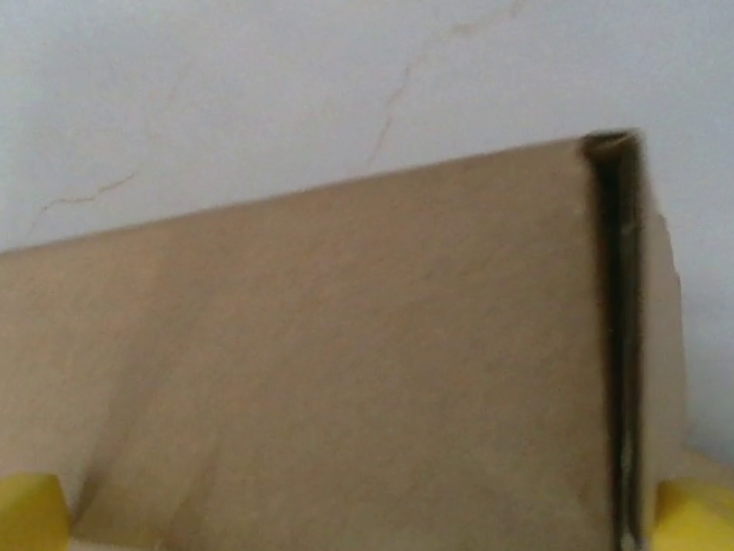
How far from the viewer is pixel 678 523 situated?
8.6cm

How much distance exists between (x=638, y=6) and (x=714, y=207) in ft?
0.281

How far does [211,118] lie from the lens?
319mm

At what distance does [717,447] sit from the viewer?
0.752 feet

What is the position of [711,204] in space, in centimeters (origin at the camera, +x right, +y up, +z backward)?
(13.0, 2.7, -23.5)

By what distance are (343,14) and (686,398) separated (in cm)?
22.5

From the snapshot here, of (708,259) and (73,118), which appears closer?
(708,259)

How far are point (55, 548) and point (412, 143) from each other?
0.225 meters

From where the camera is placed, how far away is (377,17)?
28.8cm

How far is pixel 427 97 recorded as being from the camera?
0.909 feet

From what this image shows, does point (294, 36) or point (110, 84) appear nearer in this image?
point (294, 36)

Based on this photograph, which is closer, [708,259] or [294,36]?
[708,259]

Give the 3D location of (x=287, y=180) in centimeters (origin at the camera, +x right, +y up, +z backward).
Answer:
(-3.9, 4.7, -30.1)

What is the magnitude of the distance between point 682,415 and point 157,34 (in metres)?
0.316

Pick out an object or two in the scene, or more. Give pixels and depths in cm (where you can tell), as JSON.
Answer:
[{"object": "white counter", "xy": [241, 42], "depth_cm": 31.5}, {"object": "paper box", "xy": [348, 384]}]

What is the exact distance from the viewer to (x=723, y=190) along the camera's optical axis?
9.19 inches

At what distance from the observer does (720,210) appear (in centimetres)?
23.3

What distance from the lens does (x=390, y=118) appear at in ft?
0.928
